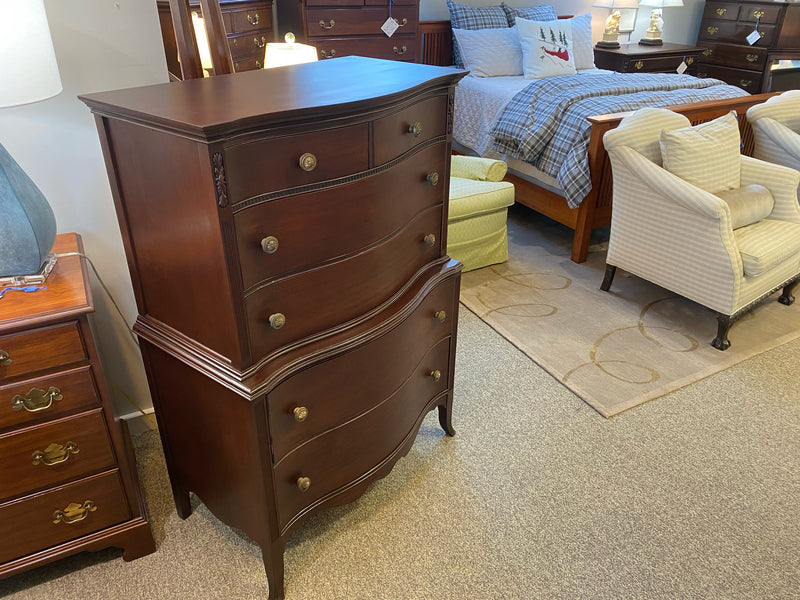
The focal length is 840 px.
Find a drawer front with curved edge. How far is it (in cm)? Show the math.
Pixel: (346, 203)
Endpoints: (240, 257), (444, 173)
Size in pixels = √((444 − 240)² + (257 − 173)²) = 221 px
Actual size ≈ 75.9 cm
Depth = focal length × actual size / size in pixels = 840 × 75.9 / 221 = 288.5 cm
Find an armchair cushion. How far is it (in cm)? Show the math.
Pixel: (705, 153)
Endpoints: (659, 145), (738, 158)
Size in pixels = √((738 − 659)² + (158 − 145)²) = 80 px
Actual size ≈ 42.4 cm
Depth = focal length × actual size / size in pixels = 840 × 42.4 / 80 = 445.2 cm
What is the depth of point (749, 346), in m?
4.43
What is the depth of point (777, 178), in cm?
457.6
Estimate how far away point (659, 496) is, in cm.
356.4
